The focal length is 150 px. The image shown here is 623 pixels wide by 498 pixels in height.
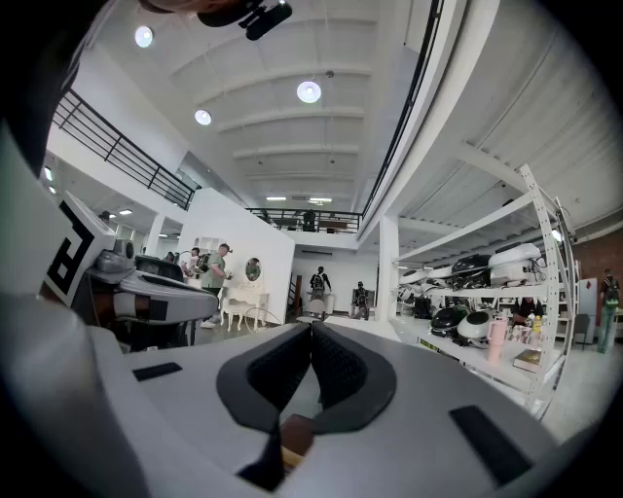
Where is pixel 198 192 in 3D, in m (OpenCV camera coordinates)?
(-3.732, -1.884, 3.905)

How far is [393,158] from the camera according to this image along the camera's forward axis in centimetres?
158.7

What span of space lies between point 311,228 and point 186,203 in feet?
14.926

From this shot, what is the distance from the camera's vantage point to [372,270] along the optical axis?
5251 millimetres

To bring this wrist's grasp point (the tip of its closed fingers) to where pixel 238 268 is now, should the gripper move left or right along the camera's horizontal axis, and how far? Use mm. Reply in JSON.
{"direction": "left", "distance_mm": 1802}

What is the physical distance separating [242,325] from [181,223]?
3.810 meters

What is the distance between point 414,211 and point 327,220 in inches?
122.71

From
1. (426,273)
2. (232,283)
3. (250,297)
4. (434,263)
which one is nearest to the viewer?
(426,273)

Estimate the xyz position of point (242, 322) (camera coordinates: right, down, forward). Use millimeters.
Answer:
(-1529, 1606, 2865)

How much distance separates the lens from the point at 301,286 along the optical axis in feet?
15.888

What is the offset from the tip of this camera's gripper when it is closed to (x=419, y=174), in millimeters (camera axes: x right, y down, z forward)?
(1149, -858, 1161)

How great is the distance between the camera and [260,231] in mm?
3485

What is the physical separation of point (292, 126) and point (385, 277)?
5.143m

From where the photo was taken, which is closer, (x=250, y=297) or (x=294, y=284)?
(x=250, y=297)

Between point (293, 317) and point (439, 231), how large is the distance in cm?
420.6

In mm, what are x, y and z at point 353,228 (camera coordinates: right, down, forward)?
(1428, -743, 4919)

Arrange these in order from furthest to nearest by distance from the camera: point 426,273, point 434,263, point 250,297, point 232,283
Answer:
point 232,283
point 250,297
point 434,263
point 426,273

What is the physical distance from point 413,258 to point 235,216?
3993 mm

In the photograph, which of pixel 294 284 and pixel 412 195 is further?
pixel 294 284

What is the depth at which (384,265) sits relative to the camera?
6.932ft

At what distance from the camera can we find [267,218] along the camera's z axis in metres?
5.460

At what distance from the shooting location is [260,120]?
3.729m

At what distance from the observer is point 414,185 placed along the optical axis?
144.1cm

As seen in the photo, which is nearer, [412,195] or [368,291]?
[412,195]

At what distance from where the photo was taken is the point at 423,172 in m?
1.220

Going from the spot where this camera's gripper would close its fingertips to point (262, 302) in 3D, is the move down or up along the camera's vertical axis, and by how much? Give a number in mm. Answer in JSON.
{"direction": "down", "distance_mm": 1059}

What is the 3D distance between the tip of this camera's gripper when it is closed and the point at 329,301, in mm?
5306
